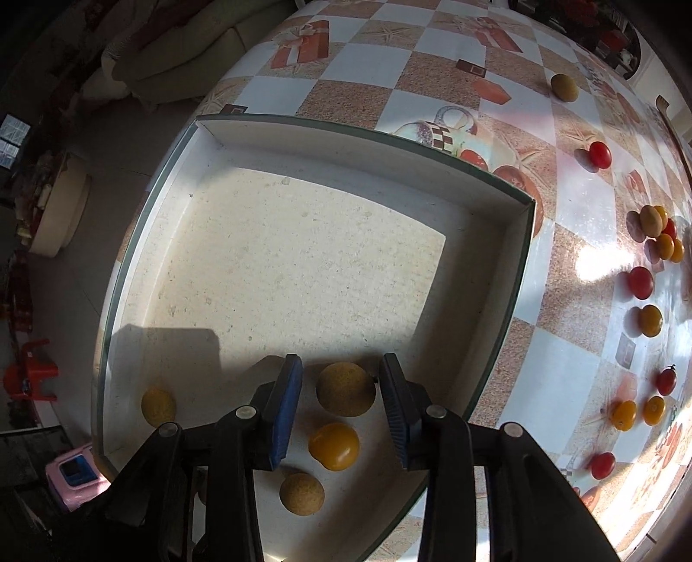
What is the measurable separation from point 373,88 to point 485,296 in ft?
0.541

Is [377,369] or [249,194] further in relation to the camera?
[249,194]

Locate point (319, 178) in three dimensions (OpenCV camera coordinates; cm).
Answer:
(-1.2, -6.9, 14.7)

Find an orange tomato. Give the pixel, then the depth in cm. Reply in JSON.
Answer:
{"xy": [334, 446], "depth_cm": 10.8}

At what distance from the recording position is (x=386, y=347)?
0.425 feet

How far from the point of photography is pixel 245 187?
156 millimetres

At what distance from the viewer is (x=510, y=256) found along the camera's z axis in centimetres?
10.5

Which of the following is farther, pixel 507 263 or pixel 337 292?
pixel 337 292

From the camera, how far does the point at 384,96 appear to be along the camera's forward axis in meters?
0.150

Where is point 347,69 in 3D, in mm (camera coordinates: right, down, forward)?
(7, -185, 159)

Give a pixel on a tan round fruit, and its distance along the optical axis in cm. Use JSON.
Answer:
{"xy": [345, 389], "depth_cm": 11.0}

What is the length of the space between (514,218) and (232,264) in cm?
15.9

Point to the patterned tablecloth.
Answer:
(432, 65)

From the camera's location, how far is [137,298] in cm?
15.2

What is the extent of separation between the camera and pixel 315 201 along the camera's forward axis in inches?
5.72

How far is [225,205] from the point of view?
0.157m

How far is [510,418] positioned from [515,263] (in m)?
0.086

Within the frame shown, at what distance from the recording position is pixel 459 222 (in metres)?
0.130

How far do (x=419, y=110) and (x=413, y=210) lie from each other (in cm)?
8.3

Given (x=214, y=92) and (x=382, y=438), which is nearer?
(x=382, y=438)
